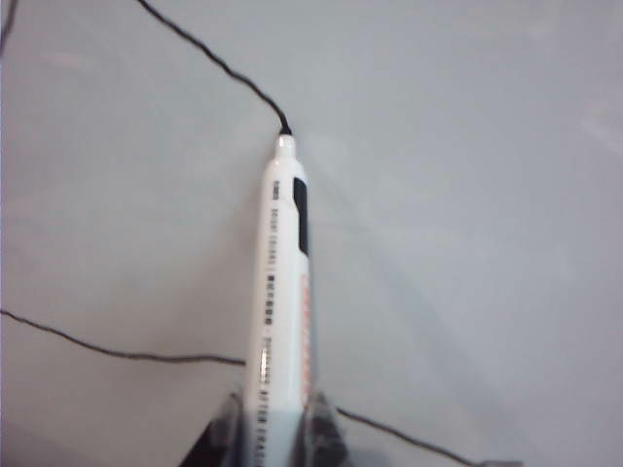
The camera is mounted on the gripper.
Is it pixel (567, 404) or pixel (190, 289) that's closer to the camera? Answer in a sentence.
Comparing pixel (567, 404) and pixel (190, 289), the smaller distance from the camera belongs to pixel (567, 404).
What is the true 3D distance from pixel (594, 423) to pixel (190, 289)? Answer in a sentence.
A string stretched from pixel (594, 423) to pixel (190, 289) would measure 17 centimetres.
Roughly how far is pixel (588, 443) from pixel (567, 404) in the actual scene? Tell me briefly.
Pixel (588, 443) and pixel (567, 404) sit about 2 centimetres from each other.
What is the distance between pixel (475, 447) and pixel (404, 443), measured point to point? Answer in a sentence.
The real-world distance between pixel (475, 447) and pixel (404, 443) is approximately 3 centimetres.
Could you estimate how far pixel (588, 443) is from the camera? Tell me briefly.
The distance from the camera to pixel (588, 443) is 16 centimetres.
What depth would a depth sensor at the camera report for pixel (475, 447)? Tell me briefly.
The camera's distance to pixel (475, 447) comes out to 18 centimetres.
